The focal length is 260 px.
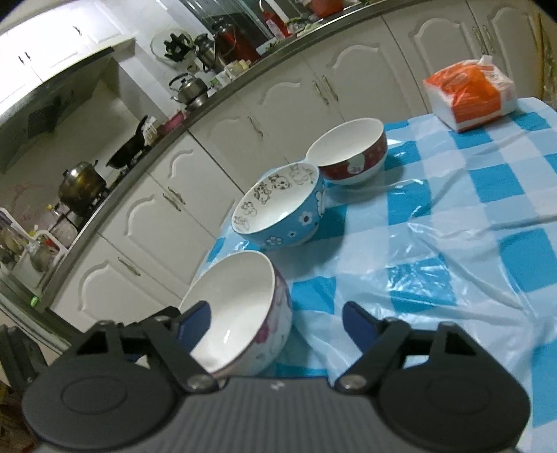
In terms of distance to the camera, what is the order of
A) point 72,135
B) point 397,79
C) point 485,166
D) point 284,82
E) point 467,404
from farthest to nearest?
point 72,135 > point 284,82 > point 397,79 > point 485,166 > point 467,404

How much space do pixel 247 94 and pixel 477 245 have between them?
1139 millimetres

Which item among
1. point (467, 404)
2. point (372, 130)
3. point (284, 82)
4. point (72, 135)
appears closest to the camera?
point (467, 404)

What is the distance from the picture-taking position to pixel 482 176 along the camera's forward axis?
0.19 metres

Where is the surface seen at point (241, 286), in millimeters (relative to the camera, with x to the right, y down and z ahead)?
(-35, 38, 238)

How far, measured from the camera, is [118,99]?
4.401 ft

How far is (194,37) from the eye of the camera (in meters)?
1.18

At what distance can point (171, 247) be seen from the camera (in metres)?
1.12

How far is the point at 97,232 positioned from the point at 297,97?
99.0 cm

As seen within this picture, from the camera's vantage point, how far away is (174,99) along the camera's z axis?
1.37m

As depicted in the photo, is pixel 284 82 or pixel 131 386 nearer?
pixel 131 386

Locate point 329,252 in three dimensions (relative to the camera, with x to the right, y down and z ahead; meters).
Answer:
(0.050, 0.006, 0.255)

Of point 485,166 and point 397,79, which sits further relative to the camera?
point 397,79

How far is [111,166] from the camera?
1170 millimetres

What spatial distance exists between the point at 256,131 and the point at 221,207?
456mm

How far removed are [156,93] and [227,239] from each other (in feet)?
5.12

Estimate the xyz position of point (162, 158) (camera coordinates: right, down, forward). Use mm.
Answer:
(-568, -424, 1125)

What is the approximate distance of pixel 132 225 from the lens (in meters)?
0.97

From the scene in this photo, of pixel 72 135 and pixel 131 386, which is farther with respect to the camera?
pixel 72 135

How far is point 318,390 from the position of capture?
53mm

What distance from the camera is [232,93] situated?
1.03m

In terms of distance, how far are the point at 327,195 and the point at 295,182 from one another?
45 mm

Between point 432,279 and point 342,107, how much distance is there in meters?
1.00
